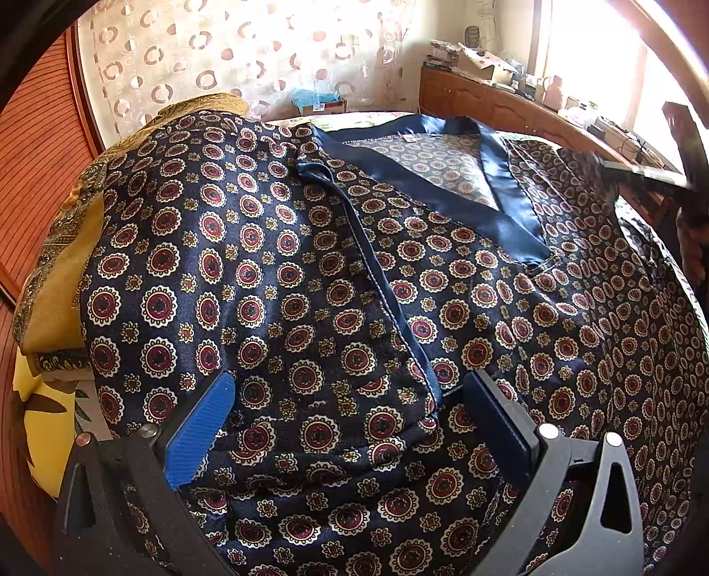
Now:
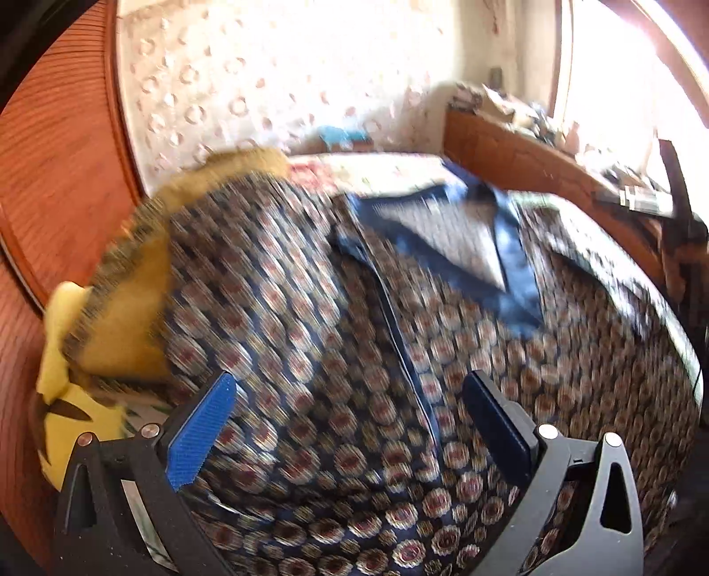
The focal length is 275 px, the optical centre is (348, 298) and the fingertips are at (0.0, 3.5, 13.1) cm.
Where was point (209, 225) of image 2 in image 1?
[147, 163]
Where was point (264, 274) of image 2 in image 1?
[206, 206]
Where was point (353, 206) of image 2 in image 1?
[316, 135]
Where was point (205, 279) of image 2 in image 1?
[137, 221]
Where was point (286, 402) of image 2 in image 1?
[229, 356]
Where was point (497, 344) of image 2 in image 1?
[501, 276]
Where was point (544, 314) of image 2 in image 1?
[549, 245]
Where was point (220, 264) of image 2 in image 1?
[155, 201]
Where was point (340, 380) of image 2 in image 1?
[303, 326]
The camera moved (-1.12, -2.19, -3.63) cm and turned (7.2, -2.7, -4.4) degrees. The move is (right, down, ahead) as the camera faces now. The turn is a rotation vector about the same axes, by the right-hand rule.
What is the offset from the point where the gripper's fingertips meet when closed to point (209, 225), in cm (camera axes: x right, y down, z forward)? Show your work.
In image 1: (147, 163)
Lens distortion: too large to triangulate
Estimated depth ≈ 16.4 cm
Right of the camera ≈ -9.4 cm
Down from the camera ≈ -5.0 cm
From the fingertips = (right, down, depth) − fingertips = (-9.4, -5.0, 16.4) − (0.0, 3.5, 13.1) = (-9.4, -8.5, 3.3) cm
Would the fingertips close on that exact spot? no
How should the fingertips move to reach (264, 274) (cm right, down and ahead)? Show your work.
In image 1: (206, 206)
Lens distortion: too large to triangulate
Estimated depth ≈ 15.6 cm
Right of the camera = (x − centre x) × depth ÷ focal length = (264 − 348) × 15.6 ÷ 275 = -4.8 cm
Down from the camera = (y − centre y) × depth ÷ focal length = (274 − 298) × 15.6 ÷ 275 = -1.4 cm
From the fingertips = (right, down, depth) − fingertips = (-4.8, -1.4, 15.6) − (0.0, 3.5, 13.1) = (-4.8, -4.9, 2.5) cm
Would the fingertips close on that exact spot? no
